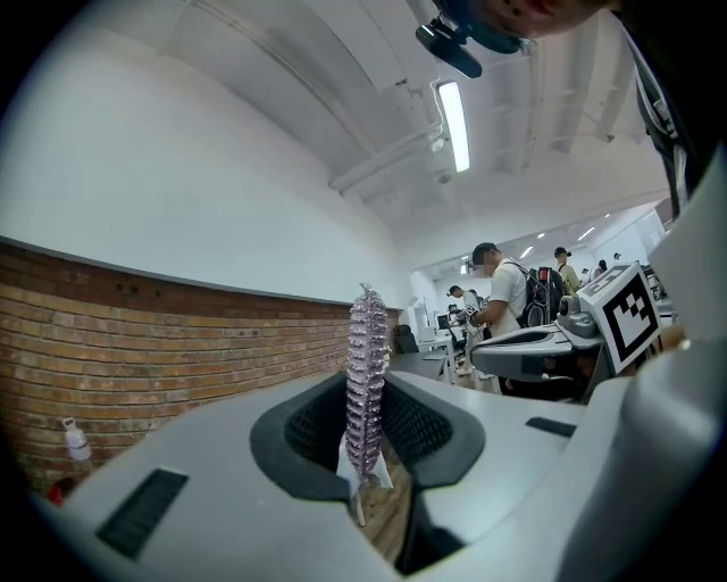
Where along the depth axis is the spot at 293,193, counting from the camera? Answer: The camera is 50.3 inches from the spot at 293,193.
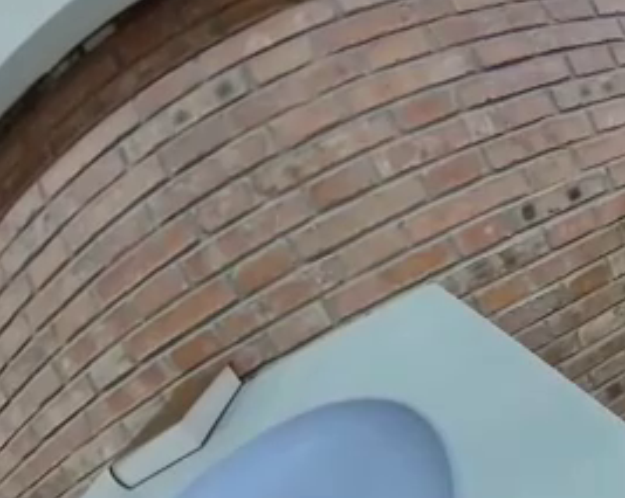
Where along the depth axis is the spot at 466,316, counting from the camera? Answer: The camera is 14.1 inches from the spot at 466,316.
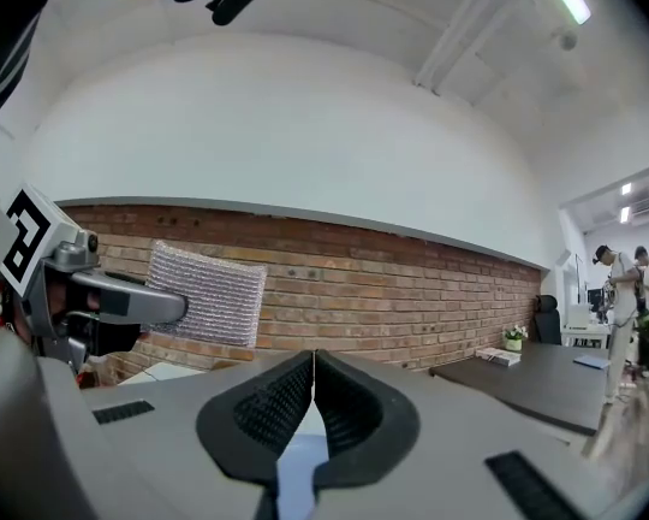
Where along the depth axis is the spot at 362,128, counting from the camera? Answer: The camera is 32.0 inches from the spot at 362,128.
